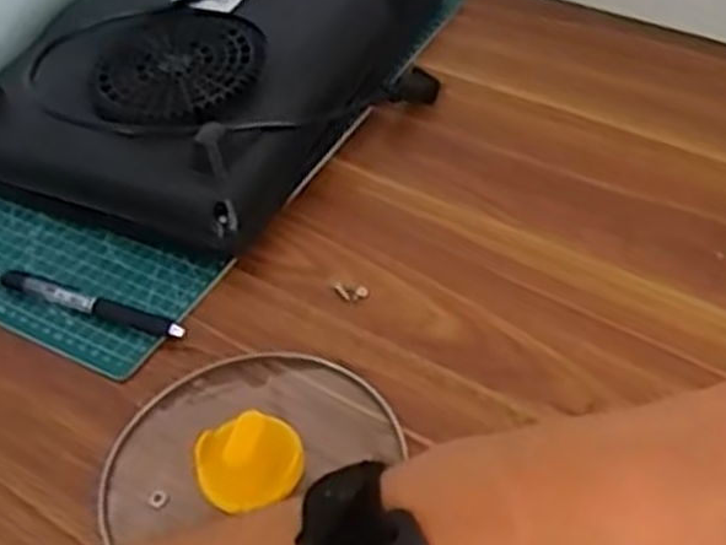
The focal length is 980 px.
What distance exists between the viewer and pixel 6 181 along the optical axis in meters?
0.702

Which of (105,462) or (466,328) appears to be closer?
(105,462)

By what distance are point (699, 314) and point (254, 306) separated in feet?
0.881

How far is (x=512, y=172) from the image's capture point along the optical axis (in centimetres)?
67.1

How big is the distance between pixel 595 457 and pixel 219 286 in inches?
14.57

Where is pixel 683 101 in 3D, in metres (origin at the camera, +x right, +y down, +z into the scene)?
(0.236, -0.126, 0.719)

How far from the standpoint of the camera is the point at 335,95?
28.09 inches

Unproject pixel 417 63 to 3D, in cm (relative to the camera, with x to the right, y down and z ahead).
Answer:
(4.1, -16.0, 74.8)

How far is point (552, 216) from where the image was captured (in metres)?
0.642

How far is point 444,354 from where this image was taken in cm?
58.6

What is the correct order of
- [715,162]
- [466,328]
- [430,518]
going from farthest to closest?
[715,162]
[466,328]
[430,518]

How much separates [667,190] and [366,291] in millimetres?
211

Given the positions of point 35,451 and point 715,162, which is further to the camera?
point 715,162

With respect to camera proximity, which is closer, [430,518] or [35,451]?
[430,518]

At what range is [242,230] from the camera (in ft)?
2.084

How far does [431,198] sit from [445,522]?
38.9 cm

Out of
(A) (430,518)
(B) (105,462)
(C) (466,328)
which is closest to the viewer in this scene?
(A) (430,518)

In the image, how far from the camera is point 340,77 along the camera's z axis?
2.354 ft

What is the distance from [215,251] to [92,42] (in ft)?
0.667

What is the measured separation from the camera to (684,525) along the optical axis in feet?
0.955

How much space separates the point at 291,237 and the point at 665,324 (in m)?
0.240

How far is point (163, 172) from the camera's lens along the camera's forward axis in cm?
65.5

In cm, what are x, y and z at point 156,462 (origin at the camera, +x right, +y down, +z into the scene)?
(-12.1, 11.1, 57.8)
